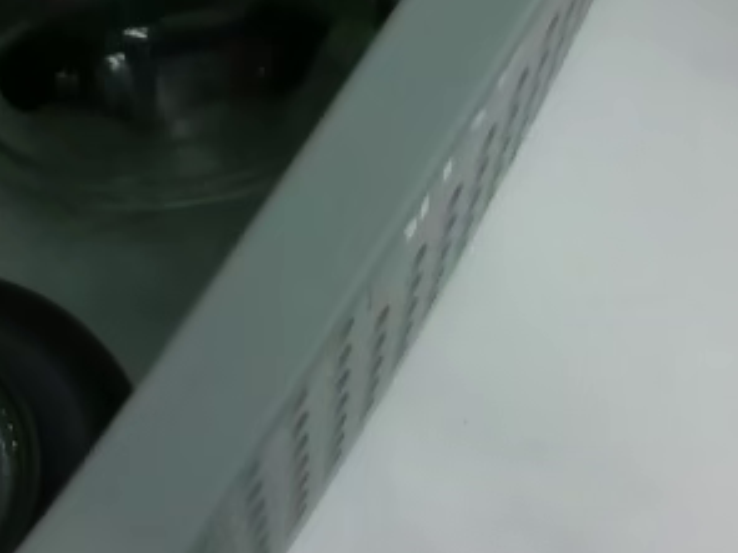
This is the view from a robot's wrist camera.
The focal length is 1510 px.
Question: How far off is pixel <390, 118> from whoever took this picture? Answer in a sentence.
Answer: The camera is 12.6 cm from pixel <390, 118>.

Question: Which one is more in the foreground, pixel <13, 11> or pixel <544, 347>? Answer in a sentence.
Answer: Pretty sure it's pixel <13, 11>.

Question: Is pixel <716, 302> less than 40 cm away from where the picture was taken? (Y/N)
Answer: Y

Question: At what distance from the camera does pixel <307, 75> appear? Answer in a sentence.
Answer: It's roughly 27.1 cm from the lens.

